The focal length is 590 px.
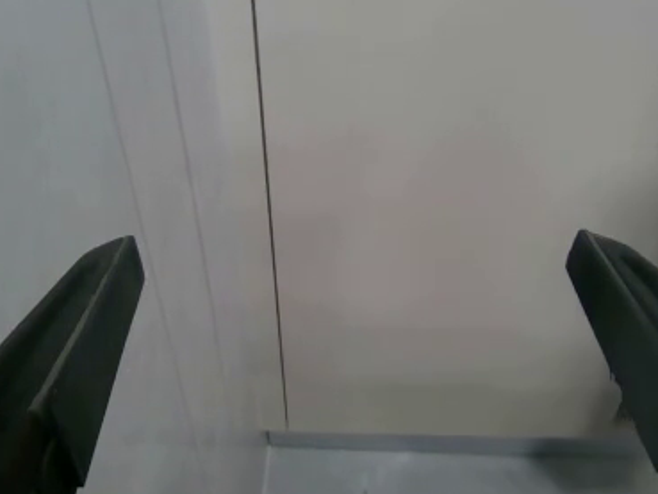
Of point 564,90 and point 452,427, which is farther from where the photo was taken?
point 452,427

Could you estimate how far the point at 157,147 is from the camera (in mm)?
346

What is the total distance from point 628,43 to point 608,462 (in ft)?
1.912

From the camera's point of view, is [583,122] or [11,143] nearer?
[11,143]

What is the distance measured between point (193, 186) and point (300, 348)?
310 mm

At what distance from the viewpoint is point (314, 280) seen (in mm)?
621

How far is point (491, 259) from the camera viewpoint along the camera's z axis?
0.607 metres

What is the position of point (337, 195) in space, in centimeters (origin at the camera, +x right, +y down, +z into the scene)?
(0.9, -4.9, 57.2)

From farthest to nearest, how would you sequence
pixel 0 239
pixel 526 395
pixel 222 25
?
pixel 526 395 > pixel 222 25 > pixel 0 239

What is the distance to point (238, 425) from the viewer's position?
60.1cm

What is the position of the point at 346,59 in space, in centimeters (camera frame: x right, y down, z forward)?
(1.5, -15.7, 50.2)

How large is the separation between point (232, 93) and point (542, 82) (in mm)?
268

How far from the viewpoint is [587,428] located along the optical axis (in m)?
0.774

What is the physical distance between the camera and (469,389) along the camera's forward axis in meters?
0.725

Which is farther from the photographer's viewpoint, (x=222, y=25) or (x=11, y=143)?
(x=222, y=25)

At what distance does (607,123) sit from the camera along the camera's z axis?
526 mm

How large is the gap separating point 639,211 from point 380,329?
0.291 meters

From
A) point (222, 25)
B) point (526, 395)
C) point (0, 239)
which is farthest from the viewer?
point (526, 395)

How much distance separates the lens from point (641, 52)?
19.25 inches

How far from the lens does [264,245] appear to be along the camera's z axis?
1.966 ft

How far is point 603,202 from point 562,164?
2.43 inches

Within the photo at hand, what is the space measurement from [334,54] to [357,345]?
0.331 metres

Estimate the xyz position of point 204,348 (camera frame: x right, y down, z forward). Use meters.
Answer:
(-0.099, 0.082, 0.459)
